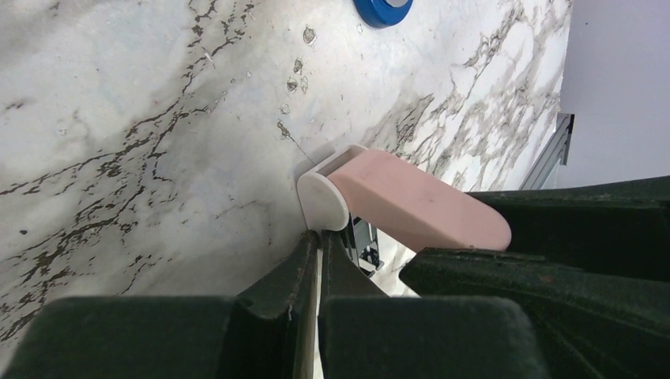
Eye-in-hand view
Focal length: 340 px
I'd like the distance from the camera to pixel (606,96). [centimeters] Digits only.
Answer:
43.2
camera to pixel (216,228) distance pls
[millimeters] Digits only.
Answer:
117
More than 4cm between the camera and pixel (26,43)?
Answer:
Yes
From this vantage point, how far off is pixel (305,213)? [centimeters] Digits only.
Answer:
14.4
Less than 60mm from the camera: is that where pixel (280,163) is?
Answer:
No
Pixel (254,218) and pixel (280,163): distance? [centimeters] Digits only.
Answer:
2.3
